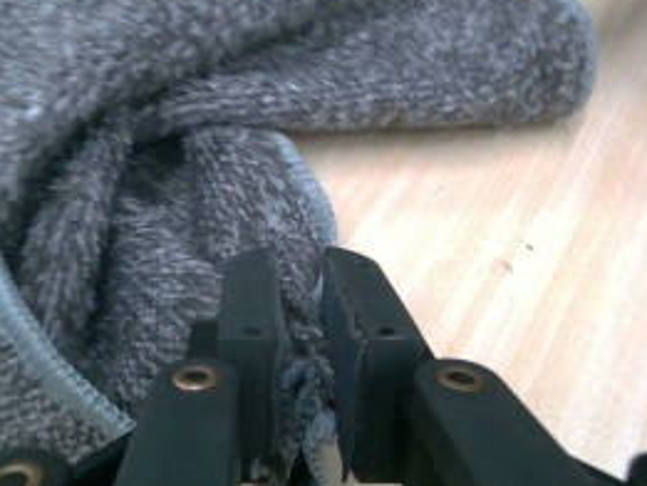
**Do you think point (256,365) or point (474,293) is closer to the camera?**
point (256,365)

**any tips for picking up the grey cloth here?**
Pinch a fold or the stitched edge firmly and lift slowly so it doesn't slip out.

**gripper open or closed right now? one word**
Closed

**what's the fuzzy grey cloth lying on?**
a light wooden surface

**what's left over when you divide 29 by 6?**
a remainder of 5

**Range to the towel at (92,147)?**
14.8 centimetres

**Next, the distance between the towel at (92,147) and point (588,182).**
14.8 centimetres

**How do point (601,115) and point (544,244) compare, which is closer to the camera?**
point (544,244)

